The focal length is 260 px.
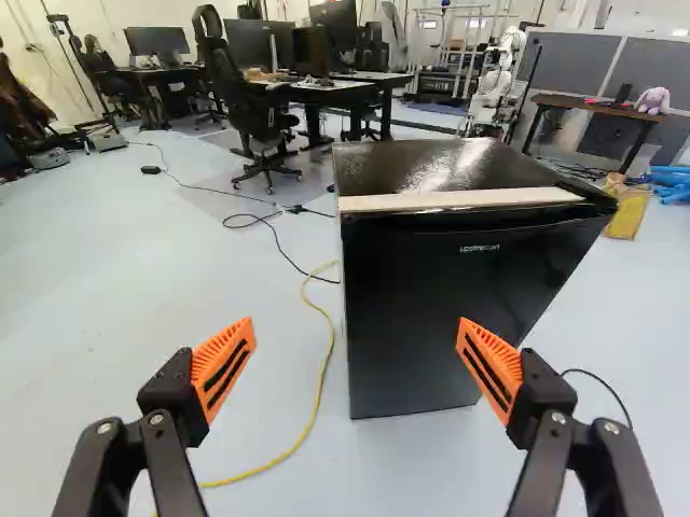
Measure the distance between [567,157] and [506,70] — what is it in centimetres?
131.2

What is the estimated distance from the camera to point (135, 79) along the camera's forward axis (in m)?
4.147

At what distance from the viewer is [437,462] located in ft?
2.609

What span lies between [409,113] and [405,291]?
5.843m

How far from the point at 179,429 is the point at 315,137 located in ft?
12.350

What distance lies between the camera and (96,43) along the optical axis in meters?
3.637

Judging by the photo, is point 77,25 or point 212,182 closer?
point 212,182

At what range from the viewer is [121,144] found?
3.531 meters

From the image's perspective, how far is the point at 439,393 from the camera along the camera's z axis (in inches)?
32.62

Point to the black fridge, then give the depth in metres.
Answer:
(453, 312), 0.556 metres

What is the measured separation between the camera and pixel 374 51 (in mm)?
2349

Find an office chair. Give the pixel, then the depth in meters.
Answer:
(260, 120), 1.828 meters

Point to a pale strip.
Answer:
(464, 198)

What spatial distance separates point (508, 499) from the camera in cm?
72.3

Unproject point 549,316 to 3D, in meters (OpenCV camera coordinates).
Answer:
(0.952, 0.235, 1.265)

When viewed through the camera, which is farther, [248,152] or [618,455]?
[248,152]

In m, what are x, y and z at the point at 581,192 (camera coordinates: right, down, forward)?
(0.397, -0.135, 0.449)

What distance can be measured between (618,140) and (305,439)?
370.7cm

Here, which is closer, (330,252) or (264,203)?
(330,252)

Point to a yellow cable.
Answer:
[320,381]

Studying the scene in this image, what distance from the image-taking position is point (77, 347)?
1.103 meters

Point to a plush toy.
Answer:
(652, 99)
